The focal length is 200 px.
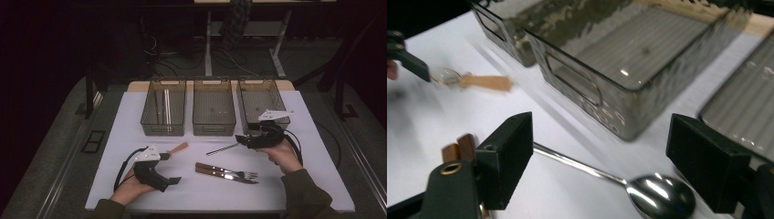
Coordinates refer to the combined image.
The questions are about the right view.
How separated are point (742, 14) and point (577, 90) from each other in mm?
203

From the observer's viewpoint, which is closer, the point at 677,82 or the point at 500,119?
the point at 677,82

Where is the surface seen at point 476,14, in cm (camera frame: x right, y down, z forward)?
(-16.9, -15.4, 31.9)

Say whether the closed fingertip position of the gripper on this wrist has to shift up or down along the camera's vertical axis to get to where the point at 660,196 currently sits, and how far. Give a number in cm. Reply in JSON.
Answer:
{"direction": "down", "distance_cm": 6.0}

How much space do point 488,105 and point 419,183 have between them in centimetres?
10.9

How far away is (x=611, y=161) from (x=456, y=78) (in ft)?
0.841

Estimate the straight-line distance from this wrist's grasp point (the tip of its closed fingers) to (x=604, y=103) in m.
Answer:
0.068

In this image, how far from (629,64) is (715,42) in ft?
0.320

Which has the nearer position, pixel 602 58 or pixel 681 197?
pixel 681 197

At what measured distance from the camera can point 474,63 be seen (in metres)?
0.323

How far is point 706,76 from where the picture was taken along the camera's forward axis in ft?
0.773

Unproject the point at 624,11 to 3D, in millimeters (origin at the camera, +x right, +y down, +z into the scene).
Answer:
(71, -158, 317)

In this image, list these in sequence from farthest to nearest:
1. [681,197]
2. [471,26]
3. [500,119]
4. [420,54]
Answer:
[471,26] → [420,54] → [500,119] → [681,197]

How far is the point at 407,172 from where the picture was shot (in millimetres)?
213

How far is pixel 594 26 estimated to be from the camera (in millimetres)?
292

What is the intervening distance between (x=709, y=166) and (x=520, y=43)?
0.253 metres

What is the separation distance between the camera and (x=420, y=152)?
0.228 m

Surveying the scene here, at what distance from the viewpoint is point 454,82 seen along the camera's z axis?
0.294 m

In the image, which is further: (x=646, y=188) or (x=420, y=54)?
(x=420, y=54)

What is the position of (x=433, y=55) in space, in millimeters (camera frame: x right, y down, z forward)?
(-268, -99, 358)

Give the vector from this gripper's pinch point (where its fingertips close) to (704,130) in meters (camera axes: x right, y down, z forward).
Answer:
(0.041, 0.002, -0.034)

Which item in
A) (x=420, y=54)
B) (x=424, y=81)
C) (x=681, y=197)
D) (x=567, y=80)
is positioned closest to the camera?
(x=681, y=197)

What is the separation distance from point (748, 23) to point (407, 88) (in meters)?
0.512

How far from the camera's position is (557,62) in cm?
20.0

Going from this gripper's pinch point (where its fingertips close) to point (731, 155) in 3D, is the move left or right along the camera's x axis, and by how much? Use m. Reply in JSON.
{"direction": "right", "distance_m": 0.040}

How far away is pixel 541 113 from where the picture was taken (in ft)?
0.776

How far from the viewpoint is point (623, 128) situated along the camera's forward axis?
183 millimetres
